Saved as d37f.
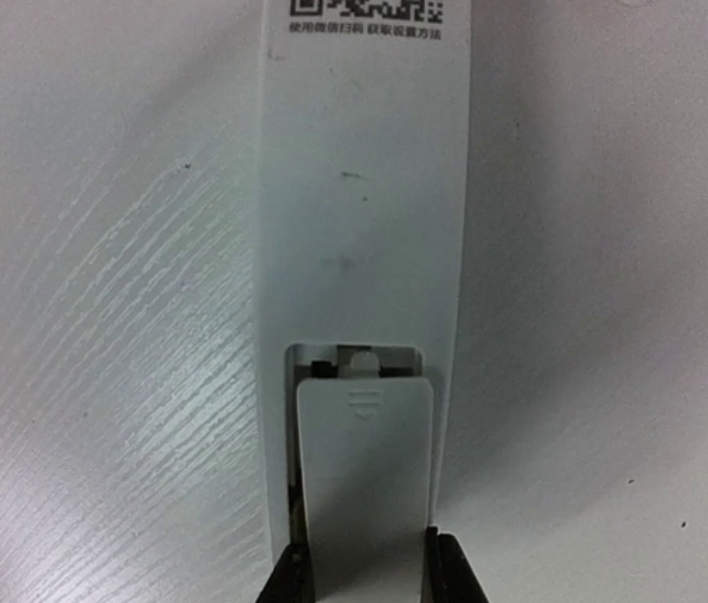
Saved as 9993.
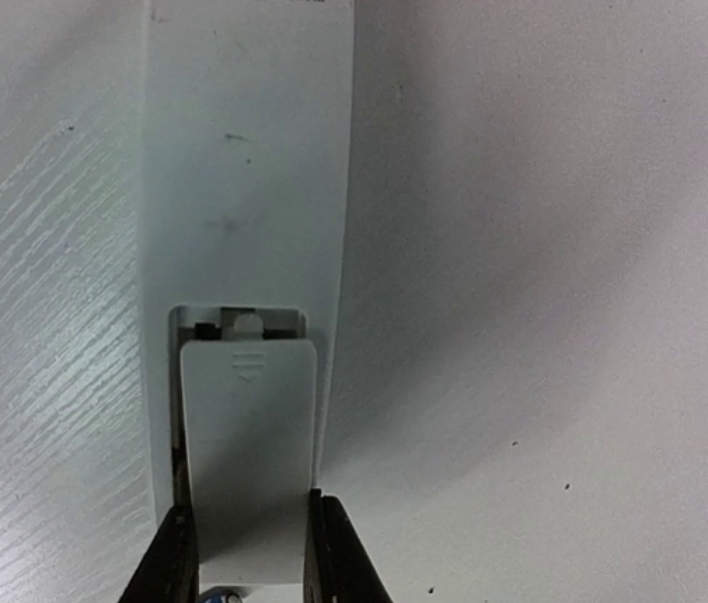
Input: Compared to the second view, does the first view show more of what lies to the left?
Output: Yes.
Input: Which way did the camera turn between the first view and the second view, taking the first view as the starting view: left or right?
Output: Right.
